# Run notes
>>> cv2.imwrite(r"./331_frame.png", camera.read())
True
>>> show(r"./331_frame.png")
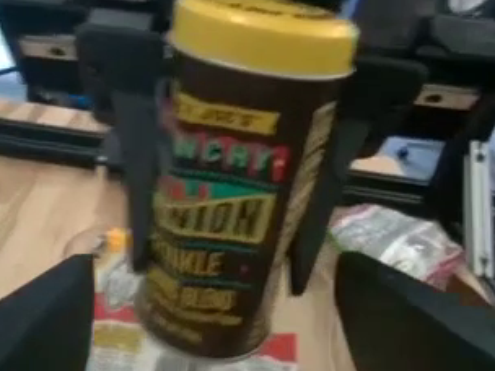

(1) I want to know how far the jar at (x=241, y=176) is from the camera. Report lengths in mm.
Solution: ~141 millimetres
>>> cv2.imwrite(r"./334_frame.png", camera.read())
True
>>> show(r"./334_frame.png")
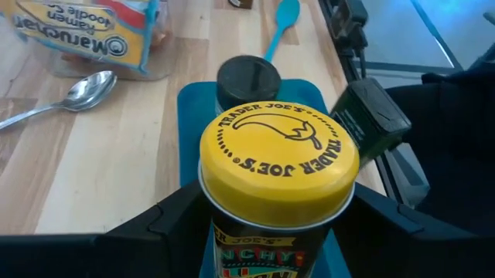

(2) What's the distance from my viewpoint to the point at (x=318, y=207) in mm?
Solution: ~64 millimetres
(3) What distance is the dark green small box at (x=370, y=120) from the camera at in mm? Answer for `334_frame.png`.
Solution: ~204 millimetres
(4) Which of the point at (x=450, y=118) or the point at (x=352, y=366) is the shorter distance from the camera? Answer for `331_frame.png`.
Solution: the point at (x=450, y=118)
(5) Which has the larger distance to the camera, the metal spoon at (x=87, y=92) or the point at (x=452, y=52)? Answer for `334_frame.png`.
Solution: the point at (x=452, y=52)
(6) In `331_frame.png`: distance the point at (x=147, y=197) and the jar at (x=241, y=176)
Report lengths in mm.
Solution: ~38 millimetres
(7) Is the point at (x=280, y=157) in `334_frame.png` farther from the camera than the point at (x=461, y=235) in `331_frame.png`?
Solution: no
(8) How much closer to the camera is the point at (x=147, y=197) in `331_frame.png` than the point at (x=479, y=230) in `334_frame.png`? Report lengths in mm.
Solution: 406 millimetres
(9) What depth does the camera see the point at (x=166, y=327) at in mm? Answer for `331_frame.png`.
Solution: ~166 millimetres
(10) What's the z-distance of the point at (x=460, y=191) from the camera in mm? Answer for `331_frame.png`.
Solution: ~646 millimetres
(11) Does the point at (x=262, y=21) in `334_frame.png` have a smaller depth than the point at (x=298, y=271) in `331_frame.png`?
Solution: no
